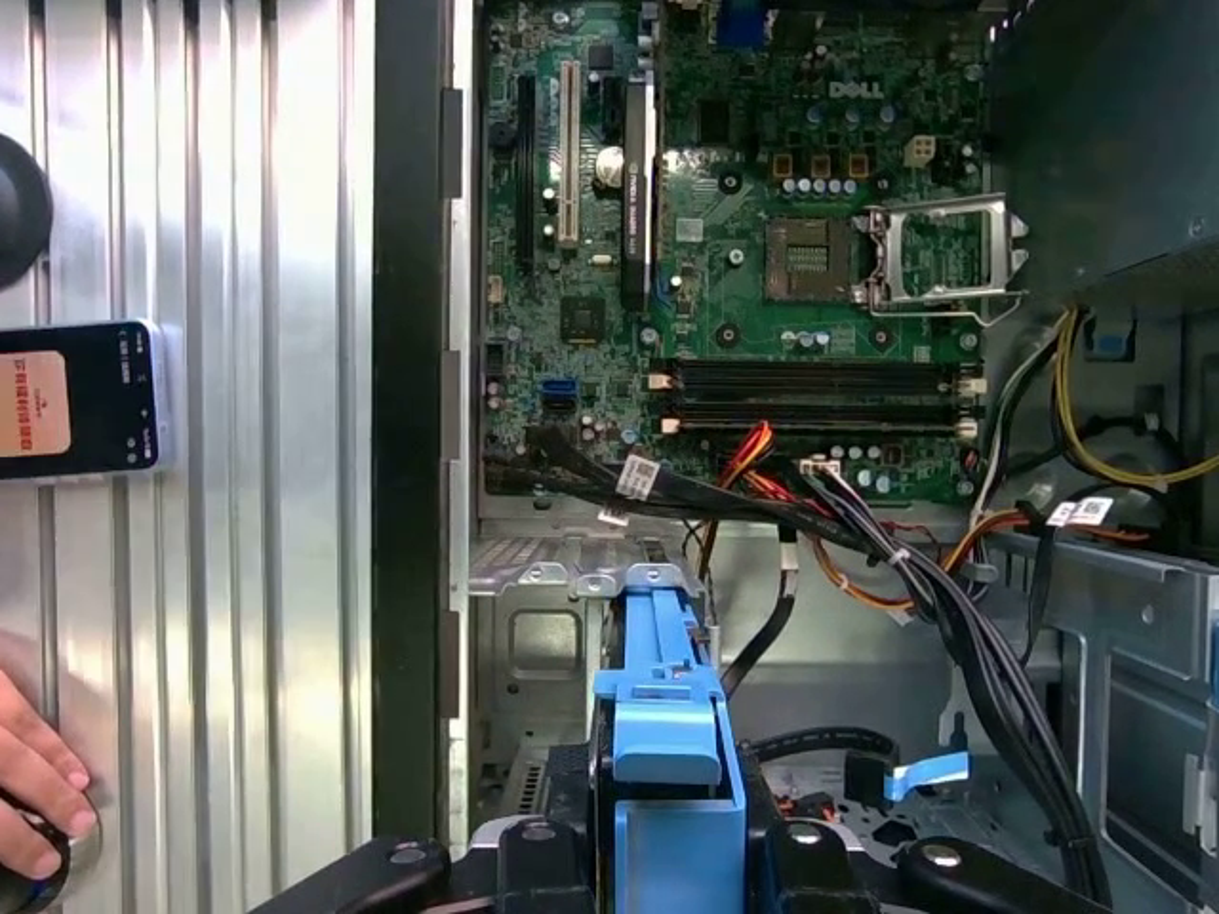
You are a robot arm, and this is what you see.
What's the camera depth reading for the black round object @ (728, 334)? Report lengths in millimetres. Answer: 368 millimeters.
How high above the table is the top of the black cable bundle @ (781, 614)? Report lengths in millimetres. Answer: 62 millimeters.
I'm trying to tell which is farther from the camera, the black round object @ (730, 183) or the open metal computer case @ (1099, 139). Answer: The black round object.
